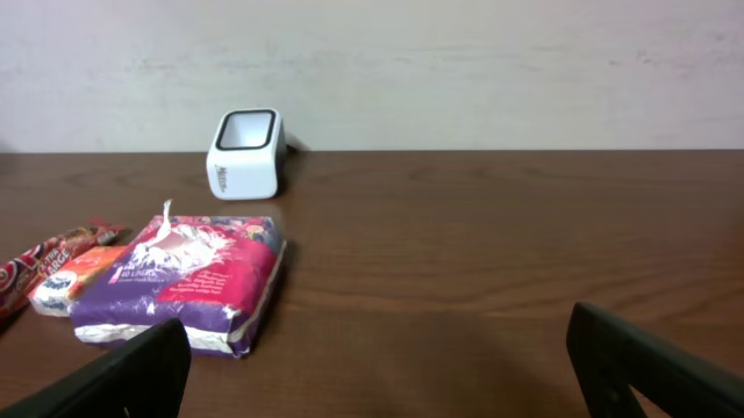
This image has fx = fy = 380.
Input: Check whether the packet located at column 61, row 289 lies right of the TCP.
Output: Nope
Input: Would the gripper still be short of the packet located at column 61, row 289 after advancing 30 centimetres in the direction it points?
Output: Nope
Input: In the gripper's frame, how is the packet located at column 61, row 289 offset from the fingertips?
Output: Left by 26.0 centimetres; down by 12.2 centimetres; forward by 18.3 centimetres
